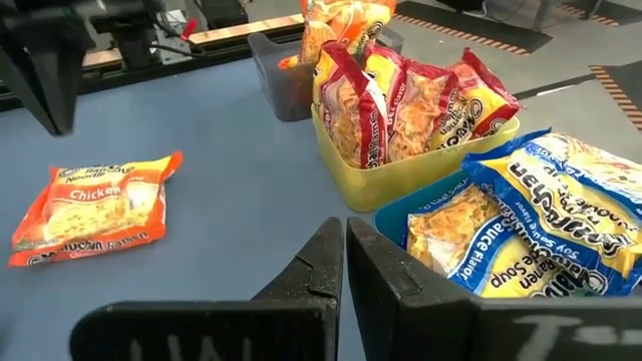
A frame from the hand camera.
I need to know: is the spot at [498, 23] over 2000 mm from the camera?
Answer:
yes
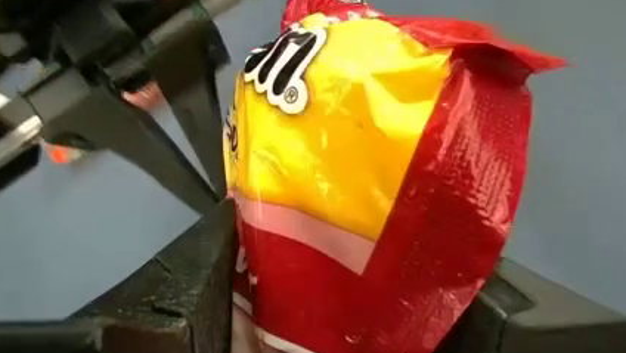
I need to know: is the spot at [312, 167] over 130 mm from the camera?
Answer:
no
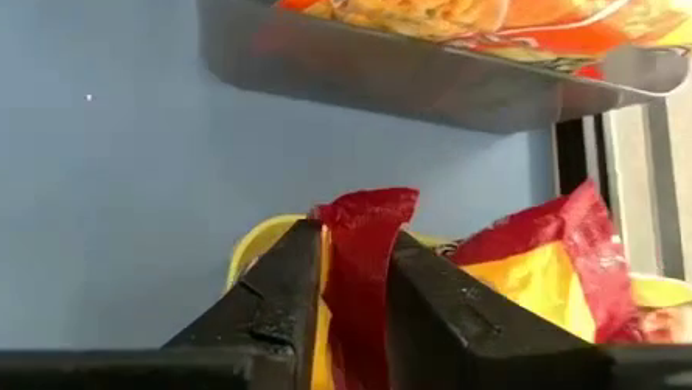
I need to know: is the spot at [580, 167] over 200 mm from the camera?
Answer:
yes
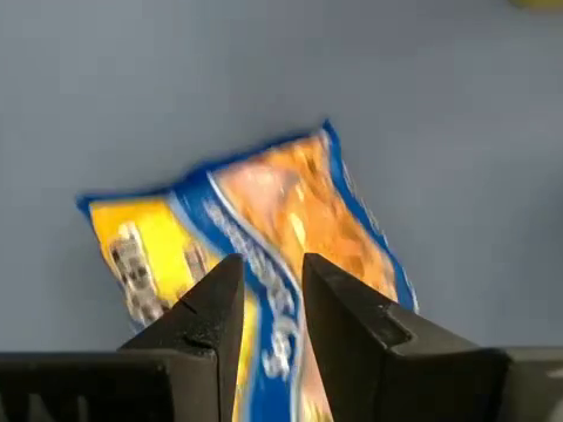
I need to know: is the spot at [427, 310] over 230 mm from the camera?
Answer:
no
